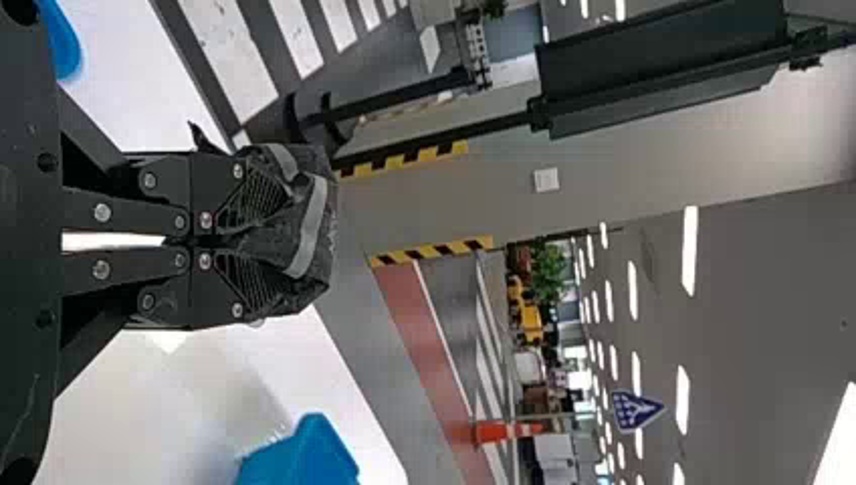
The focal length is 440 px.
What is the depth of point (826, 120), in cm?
204.8
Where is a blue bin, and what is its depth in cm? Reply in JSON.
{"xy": [289, 455], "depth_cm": 36.9}
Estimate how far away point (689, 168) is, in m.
2.256
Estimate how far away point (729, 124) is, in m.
2.114
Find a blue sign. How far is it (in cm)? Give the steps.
Position in the image: (636, 409)
Edges: (614, 412), (661, 412)
Span in pixels = 661 − 614 = 47 px
Physical span ≈ 46.9 cm
Distance = focal length × physical span / span in pixels = 440 × 46.9 / 47 = 439.1 cm
